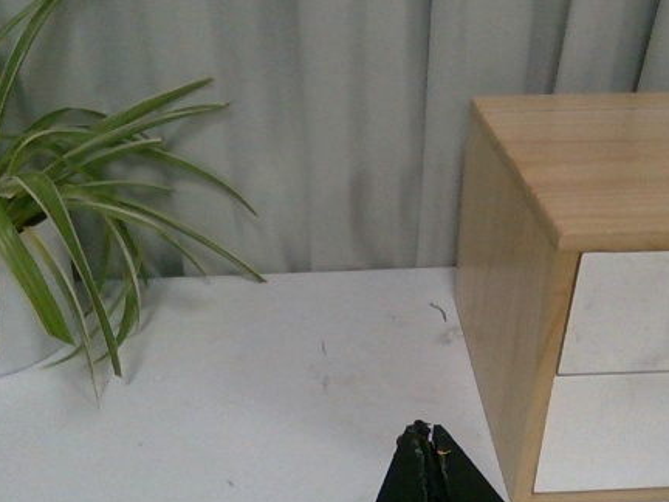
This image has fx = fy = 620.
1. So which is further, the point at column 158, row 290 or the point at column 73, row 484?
the point at column 158, row 290
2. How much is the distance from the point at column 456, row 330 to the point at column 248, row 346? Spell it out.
nineteen centimetres
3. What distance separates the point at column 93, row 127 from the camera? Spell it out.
fifty-seven centimetres
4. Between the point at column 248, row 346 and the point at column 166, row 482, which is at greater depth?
the point at column 248, row 346
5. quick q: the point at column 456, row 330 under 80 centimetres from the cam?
yes
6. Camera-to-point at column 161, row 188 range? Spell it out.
sixty-one centimetres
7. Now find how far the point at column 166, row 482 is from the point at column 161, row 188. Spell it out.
twenty-nine centimetres
